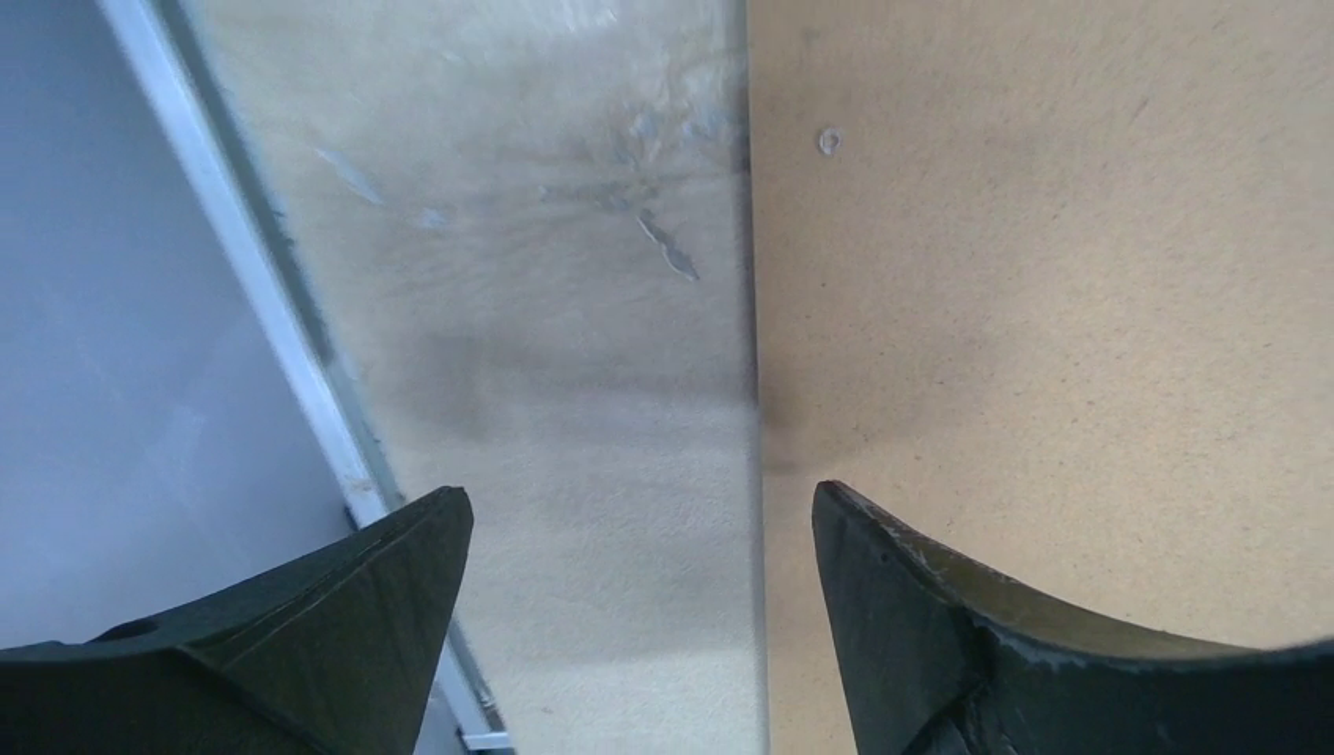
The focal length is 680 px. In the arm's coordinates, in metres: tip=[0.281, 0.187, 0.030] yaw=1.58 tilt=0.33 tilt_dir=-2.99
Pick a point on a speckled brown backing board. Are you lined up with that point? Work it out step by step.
Speckled brown backing board: at (1043, 258)
Spot straight below the gripper: (648, 450)
Gap right in the picture ≈ 0.080 m
Gap up in the picture ≈ 0.050 m
Picture right, in the arm's axes = (cos(yaw), sin(yaw)) = (cos(1.58), sin(1.58)) = (-0.009, 1.000)
Picture up, in the arm's axes = (-sin(yaw), cos(yaw)) = (-1.000, -0.009)
Move = gap right · picture right + gap up · picture up = 0.080 · (-0.009, 1.000) + 0.050 · (-1.000, -0.009) = (-0.051, 0.080) m
Goal = tip + move = (0.281, 0.187) + (-0.051, 0.080) = (0.230, 0.267) m
Length of the move = √((-0.051)² + 0.080²) = 0.095 m
Lined up (within 0.02 m)? 0.095 ≥ 0.02, so no
